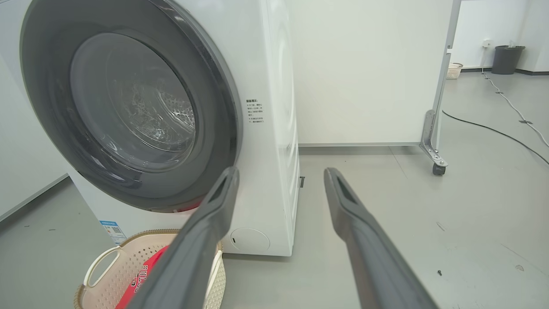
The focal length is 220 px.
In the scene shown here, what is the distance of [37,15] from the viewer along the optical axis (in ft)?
0.942

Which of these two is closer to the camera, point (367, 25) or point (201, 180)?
point (201, 180)

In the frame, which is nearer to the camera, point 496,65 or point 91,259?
point 91,259

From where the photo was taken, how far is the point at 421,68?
84.5cm

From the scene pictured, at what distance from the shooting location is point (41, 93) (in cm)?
34.7

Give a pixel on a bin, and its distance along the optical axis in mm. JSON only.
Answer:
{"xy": [506, 58], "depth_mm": 2156}

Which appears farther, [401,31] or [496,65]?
[496,65]

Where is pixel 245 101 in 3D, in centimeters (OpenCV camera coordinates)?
(-5.2, -9.3, 38.3)

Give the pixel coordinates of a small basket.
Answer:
(453, 70)

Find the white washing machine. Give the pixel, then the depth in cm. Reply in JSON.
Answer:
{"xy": [272, 127], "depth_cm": 40.2}

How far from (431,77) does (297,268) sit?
2.857ft

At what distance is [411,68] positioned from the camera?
2.791 ft

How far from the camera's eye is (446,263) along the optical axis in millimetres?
543

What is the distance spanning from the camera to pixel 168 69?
380mm

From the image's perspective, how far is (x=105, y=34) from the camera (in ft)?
1.080

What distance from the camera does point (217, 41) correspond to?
340mm

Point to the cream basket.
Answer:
[100,269]

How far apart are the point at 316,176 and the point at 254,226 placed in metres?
0.472

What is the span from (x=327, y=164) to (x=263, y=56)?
0.743 meters

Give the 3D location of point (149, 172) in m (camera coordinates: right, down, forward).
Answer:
(-0.271, 0.040, 0.463)

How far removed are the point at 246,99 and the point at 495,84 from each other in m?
2.541
